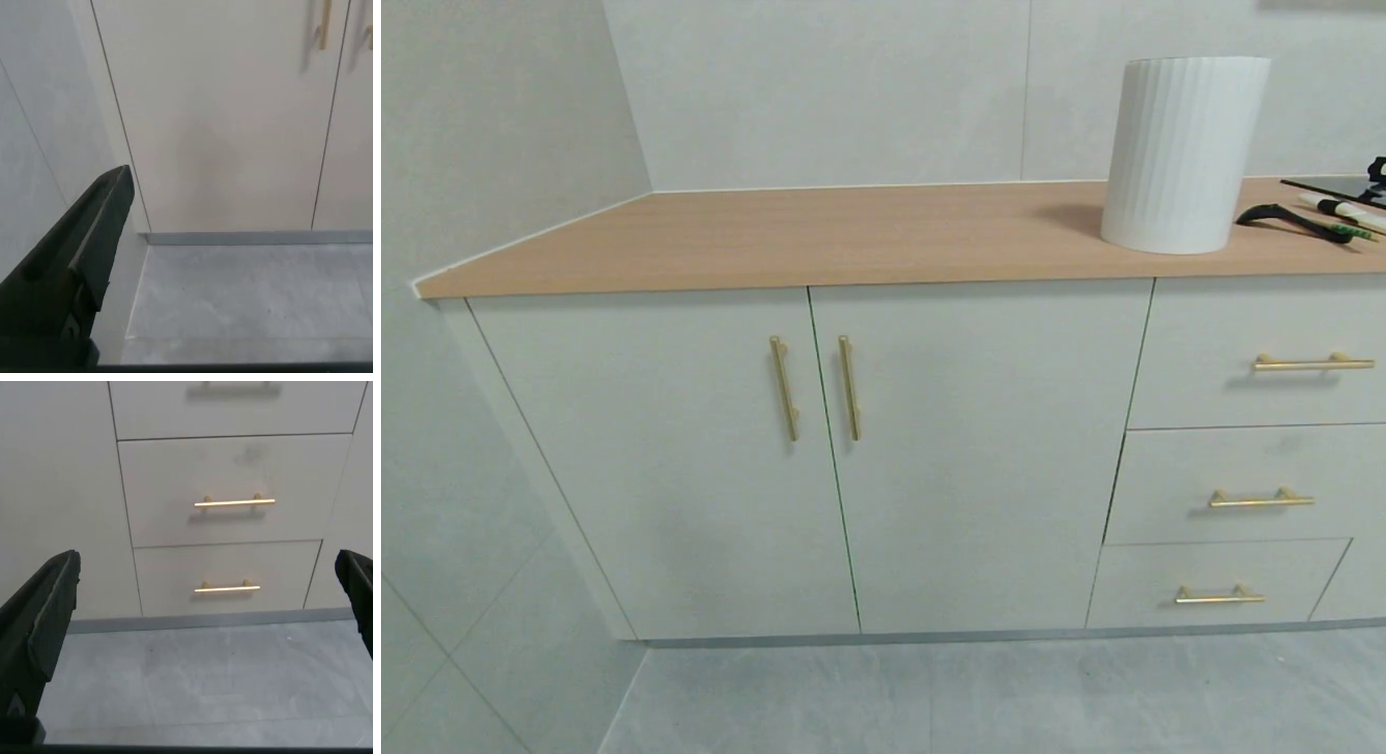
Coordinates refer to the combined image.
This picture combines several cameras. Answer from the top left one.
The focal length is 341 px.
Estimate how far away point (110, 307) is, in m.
0.685
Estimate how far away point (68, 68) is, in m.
0.532
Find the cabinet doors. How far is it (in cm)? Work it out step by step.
Location: (236, 103)
Endpoints: (122, 116), (328, 116)
Span in the image = 328 − 122 = 206 px
Real span ≈ 39.6 cm
Distance from the camera = focal length × real span / span in the image = 341 × 39.6 / 206 = 65.6 cm
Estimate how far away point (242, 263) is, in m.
0.909
